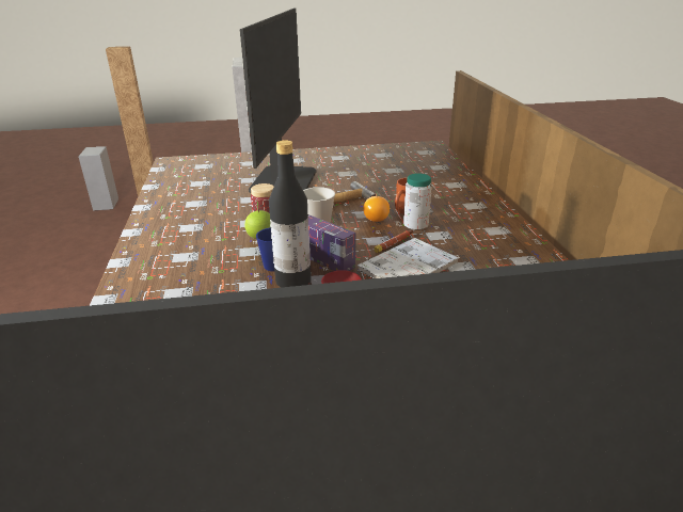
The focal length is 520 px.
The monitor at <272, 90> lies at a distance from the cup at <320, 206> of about 15 inches.
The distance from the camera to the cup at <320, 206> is 51 inches.
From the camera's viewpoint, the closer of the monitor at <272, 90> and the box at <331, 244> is the box.
